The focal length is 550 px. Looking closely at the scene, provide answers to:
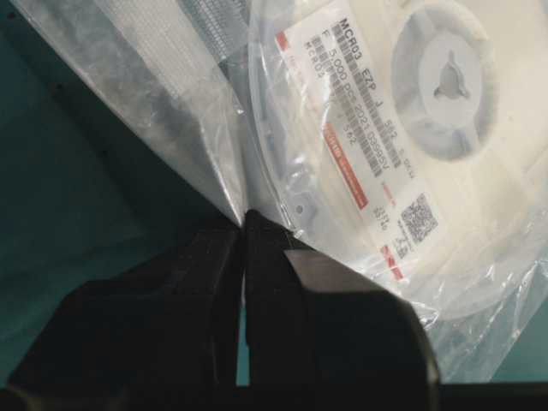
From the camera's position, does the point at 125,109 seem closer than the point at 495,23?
Yes

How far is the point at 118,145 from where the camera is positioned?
159 mm

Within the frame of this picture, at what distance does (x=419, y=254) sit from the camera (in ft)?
0.648

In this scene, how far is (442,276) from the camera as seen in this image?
20.4 centimetres

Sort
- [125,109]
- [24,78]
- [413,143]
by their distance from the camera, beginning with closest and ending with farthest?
[24,78] < [125,109] < [413,143]

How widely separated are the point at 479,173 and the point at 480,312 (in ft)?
0.183

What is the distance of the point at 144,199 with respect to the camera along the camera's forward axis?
0.473ft

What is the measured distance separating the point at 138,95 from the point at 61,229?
1.83 inches

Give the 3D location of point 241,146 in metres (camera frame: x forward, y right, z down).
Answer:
(0.164, -0.007, -0.017)

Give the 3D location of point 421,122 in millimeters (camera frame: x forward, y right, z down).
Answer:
(196, 57, -29)

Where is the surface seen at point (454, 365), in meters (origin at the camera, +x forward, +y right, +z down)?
(0.209, 0.073, 0.063)

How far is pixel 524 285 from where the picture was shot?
0.229 m

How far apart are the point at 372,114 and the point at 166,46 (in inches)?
2.83

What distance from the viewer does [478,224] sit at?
0.216m

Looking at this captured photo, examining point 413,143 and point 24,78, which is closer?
point 24,78

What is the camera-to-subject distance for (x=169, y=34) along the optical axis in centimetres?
15.8

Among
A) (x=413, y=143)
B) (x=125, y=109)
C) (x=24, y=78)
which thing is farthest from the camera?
(x=413, y=143)

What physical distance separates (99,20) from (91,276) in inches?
2.80

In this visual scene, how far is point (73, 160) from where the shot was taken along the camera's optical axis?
0.439 feet

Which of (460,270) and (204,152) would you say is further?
(460,270)

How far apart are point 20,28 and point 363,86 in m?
0.106

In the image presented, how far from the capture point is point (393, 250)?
0.629 ft

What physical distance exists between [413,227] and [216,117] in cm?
8.3
